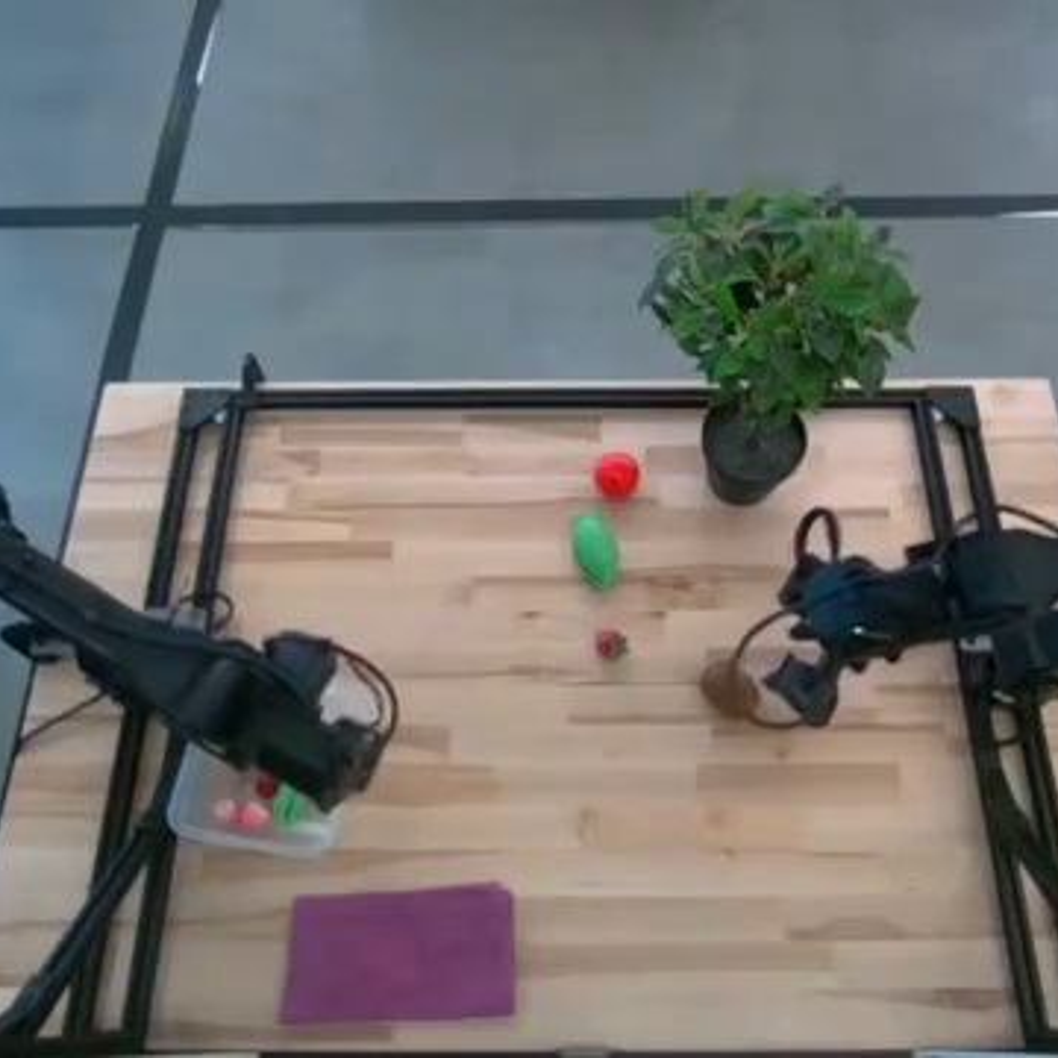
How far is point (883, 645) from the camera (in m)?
0.807
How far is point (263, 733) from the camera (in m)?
0.708
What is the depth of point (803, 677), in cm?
81.8
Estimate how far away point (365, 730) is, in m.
0.830
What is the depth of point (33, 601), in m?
0.653
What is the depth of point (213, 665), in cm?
67.1
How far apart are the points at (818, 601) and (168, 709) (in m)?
0.502
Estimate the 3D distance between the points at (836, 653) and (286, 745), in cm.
48.1
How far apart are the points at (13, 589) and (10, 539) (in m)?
0.036
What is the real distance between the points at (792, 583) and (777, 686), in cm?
9.2
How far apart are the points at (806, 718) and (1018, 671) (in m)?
0.234
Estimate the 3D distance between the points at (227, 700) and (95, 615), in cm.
11.0
